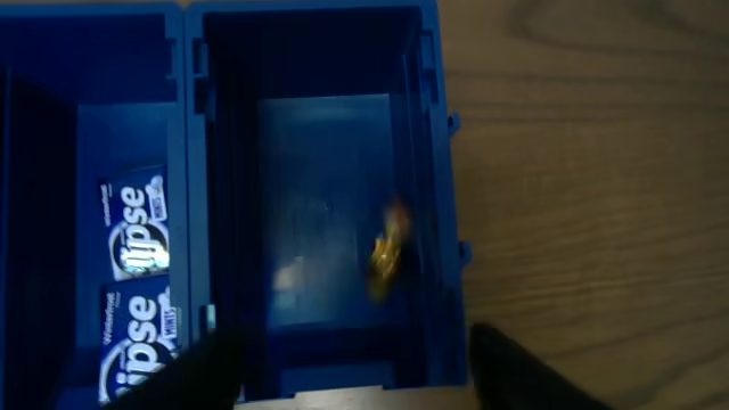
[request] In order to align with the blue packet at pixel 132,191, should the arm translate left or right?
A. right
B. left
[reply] B.
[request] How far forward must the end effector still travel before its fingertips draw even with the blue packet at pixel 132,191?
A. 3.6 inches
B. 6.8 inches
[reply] A.
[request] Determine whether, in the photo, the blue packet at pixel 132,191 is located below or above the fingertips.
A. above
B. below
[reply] A.
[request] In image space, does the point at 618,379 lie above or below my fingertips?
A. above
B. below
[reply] B.
